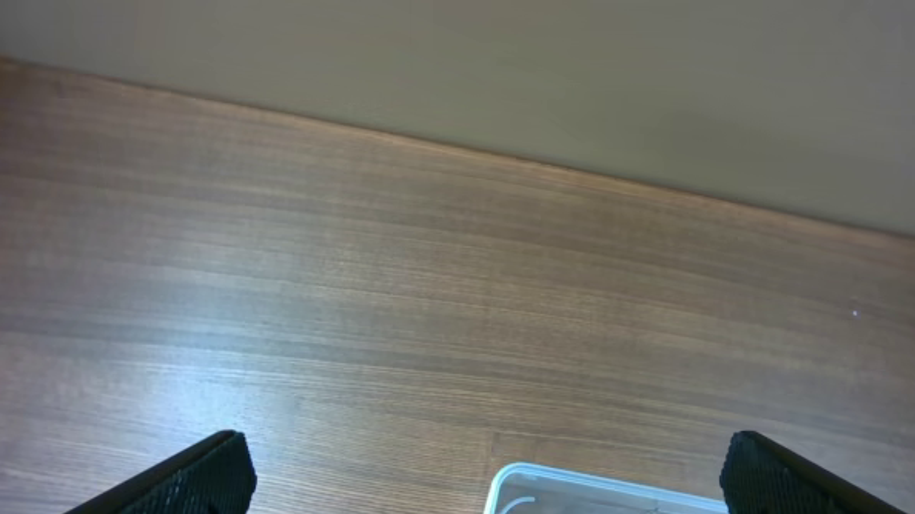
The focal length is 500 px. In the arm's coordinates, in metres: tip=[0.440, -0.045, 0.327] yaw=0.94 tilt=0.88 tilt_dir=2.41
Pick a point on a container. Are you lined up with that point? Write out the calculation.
Container: at (544, 507)
Spot straight below the gripper: (442, 487)
Error right in the picture ≈ 0.084 m
Error up in the picture ≈ -0.014 m
Picture right, in the arm's axes = (cos(yaw), sin(yaw)) = (cos(0.94), sin(0.94)) = (0.590, 0.808)
Picture up, in the arm's axes = (-sin(yaw), cos(yaw)) = (-0.808, 0.590)
Move = error right × picture right + error up × picture up = 0.084 × (0.590, 0.808) + (-0.014) × (-0.808, 0.590) = (0.061, 0.060) m
Target = tip + move = (0.440, -0.045) + (0.061, 0.060) = (0.501, 0.015) m
Length of the move = √(0.061² + 0.060²) = 0.086 m
Lined up (within 0.02 m)? 0.086 ≥ 0.02, so no
